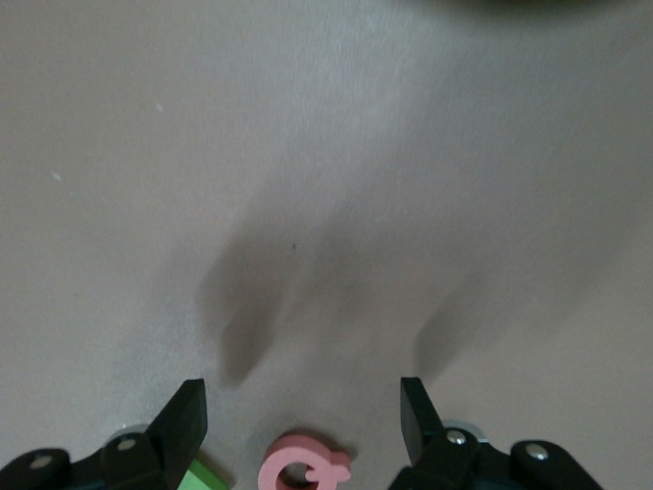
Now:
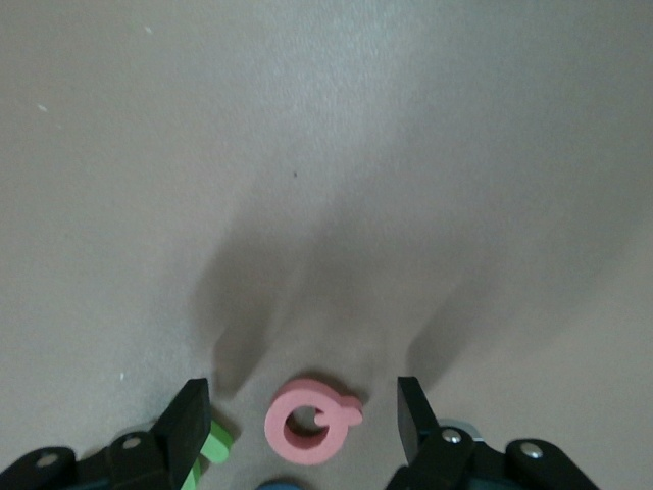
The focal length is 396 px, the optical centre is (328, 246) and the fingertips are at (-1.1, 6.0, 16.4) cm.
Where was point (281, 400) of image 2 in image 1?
[274, 456]
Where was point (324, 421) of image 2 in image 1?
[315, 477]
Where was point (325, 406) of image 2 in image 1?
[316, 464]
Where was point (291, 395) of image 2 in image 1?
[284, 452]
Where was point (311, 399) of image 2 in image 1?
[303, 457]
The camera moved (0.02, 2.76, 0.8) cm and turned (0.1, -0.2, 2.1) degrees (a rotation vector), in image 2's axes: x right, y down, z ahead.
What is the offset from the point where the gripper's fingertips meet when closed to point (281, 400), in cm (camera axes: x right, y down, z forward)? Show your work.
In image 1: (274, 456)
Lens distortion: small
Without the rotation = (274, 456) rotated by (-0.1, 0.2, -2.1) degrees = (283, 459)
Shift in y = 459 − 400 = 59 px
Pixels from centre = 459 − 246 = 213 px
Depth = (focal length × move down − pixels from centre × move ahead) / shift = (396 × 2.76 − 213 × 0.8) / 59 = (1092.96 − 170.4) / 59 = 922.56 / 59 = 15.6 cm
Right of the camera = (x − centre x) × depth / focal length = (281 − 328) × 15.6 / 396 = -1.9 cm
Down from the camera = (y − centre y) × depth / focal length = (400 − 246) × 15.6 / 396 = 6.1 cm
Offset = (right, down, depth) − fingertips = (-1.9, 6.1, 15.6) − (-1.1, 6.0, 16.4) = (-0.8, 0.1, -0.8) cm
Between the fingers? yes
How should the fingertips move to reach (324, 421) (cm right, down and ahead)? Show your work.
In image 1: (315, 477)
Lens distortion: small
Without the rotation = (315, 477) rotated by (-0.1, 0.2, -2.1) degrees = (325, 478)
Shift in y = 478 − 421 = 57 px
Pixels from centre = 478 − 246 = 232 px
Depth = (focal length × move down − pixels from centre × move ahead) / shift = (396 × 2.76 − 232 × 0.8) / 57 = (1092.96 − 185.6) / 57 = 907.36 / 57 = 15.9 cm
Right of the camera = (x − centre x) × depth / focal length = (324 − 328) × 15.9 / 396 = -0.2 cm
Down from the camera = (y − centre y) × depth / focal length = (421 − 246) × 15.9 / 396 = 7.0 cm
Offset = (right, down, depth) − fingertips = (-0.2, 7.0, 15.9) − (-1.1, 6.0, 16.4) = (0.9, 1.0, -0.5) cm
Between the fingers? maybe
